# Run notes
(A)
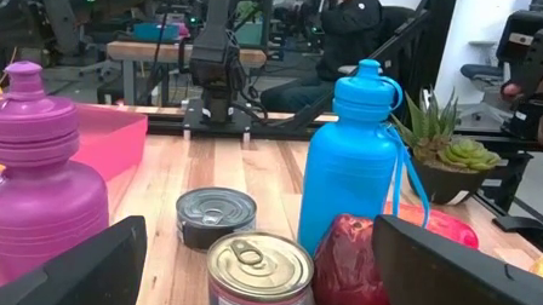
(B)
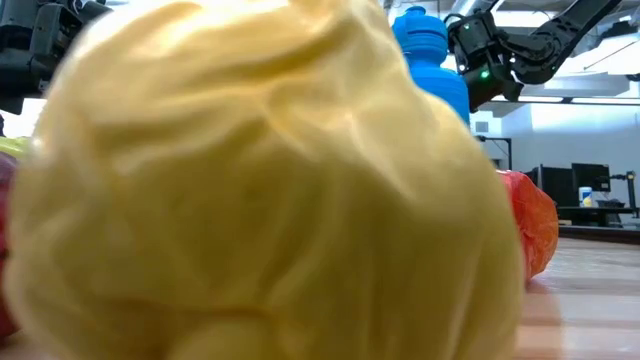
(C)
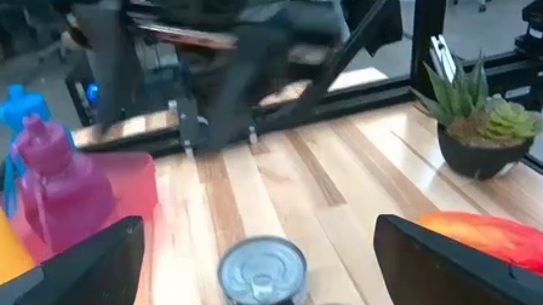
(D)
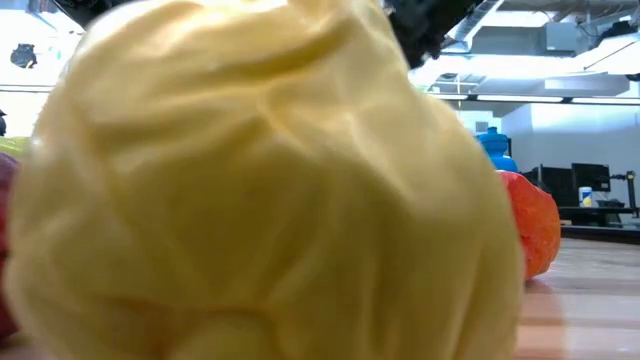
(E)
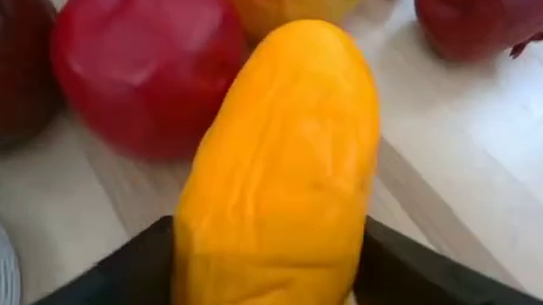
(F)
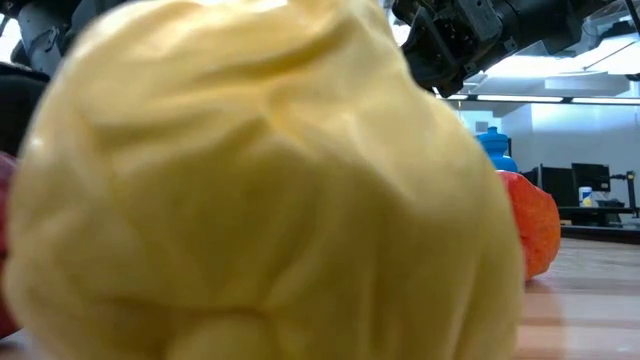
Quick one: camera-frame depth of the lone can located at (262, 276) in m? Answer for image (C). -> 0.365
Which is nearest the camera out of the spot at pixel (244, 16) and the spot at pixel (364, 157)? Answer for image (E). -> spot at pixel (364, 157)
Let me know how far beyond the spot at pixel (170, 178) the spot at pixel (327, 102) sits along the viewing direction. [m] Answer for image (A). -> 0.196
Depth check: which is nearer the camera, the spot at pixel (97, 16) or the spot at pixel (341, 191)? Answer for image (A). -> spot at pixel (341, 191)
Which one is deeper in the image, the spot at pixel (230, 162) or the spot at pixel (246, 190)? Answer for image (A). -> spot at pixel (230, 162)
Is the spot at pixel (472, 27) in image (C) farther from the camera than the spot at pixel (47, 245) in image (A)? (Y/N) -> Y
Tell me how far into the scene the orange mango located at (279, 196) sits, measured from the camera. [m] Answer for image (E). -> 0.088
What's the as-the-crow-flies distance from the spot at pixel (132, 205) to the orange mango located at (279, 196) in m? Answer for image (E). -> 0.075
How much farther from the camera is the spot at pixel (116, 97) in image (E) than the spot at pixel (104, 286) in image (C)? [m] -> 0.030
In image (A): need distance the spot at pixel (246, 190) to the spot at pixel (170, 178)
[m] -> 0.109
